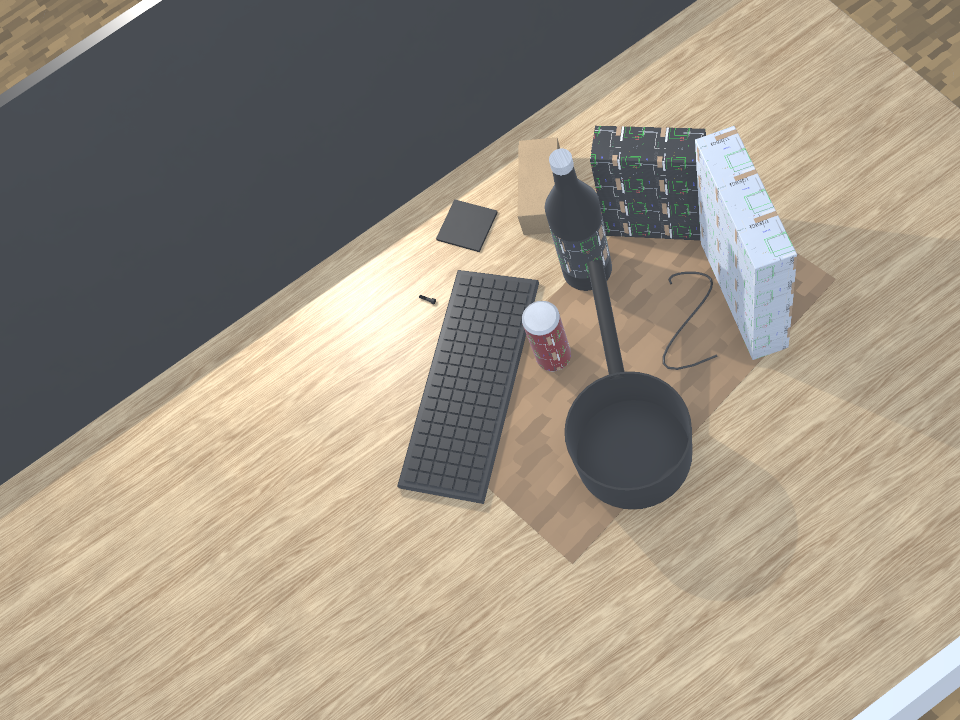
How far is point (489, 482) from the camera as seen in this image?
1663 millimetres

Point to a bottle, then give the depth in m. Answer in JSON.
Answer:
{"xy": [575, 223], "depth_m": 1.585}

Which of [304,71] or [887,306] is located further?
[304,71]

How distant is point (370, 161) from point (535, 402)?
0.597 meters

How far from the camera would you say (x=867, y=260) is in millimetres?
1687

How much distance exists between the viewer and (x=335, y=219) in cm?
209.8

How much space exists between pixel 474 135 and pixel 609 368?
726 millimetres

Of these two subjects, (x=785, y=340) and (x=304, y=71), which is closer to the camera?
(x=785, y=340)

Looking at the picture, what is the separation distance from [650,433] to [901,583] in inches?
15.07

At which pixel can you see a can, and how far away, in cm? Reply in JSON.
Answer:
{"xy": [546, 335], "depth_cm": 160.0}

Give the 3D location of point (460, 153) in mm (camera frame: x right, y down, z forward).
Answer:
(-36, -386, 2168)

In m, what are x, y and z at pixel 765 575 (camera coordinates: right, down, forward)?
(0.378, 0.285, 1.533)

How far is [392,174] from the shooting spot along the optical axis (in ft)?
6.880

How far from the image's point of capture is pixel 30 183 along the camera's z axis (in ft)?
5.382

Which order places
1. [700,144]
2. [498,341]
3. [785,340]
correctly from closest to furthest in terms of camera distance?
[700,144] < [785,340] < [498,341]

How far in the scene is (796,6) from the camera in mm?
1895

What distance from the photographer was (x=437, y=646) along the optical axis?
1582mm

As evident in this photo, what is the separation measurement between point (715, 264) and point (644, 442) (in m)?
0.283

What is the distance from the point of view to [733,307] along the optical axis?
1662mm
